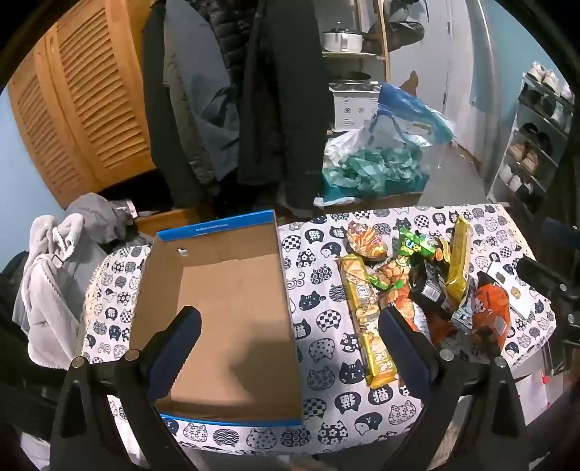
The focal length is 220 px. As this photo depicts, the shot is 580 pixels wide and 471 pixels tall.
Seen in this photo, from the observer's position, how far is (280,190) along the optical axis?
1.294ft

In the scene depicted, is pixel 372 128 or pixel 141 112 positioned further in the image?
pixel 372 128

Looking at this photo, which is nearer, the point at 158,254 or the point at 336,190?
the point at 158,254

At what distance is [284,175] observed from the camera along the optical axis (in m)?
0.385

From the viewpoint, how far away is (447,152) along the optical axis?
1.254m

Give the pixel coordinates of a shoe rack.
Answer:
[533,145]

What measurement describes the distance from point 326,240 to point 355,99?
0.487 m

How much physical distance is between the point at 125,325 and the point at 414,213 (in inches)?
20.45

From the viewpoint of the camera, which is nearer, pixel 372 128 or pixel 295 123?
pixel 295 123

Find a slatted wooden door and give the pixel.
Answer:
(83, 108)

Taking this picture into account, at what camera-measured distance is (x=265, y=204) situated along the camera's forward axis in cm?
41.1

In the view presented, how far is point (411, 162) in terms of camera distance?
1.231 ft

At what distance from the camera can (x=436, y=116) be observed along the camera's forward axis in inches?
12.13

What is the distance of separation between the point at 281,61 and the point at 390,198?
0.337 metres

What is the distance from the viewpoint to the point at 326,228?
34.5 cm

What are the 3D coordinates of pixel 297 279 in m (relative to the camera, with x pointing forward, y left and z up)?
(0.299, -0.012, -0.048)

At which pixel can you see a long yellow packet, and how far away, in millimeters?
[365, 326], 232 millimeters

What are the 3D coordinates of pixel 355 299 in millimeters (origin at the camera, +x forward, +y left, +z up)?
(246, -78, -64)

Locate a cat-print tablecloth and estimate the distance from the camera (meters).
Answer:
(319,347), 0.238 meters

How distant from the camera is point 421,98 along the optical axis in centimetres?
115.2

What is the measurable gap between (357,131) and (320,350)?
1.686ft
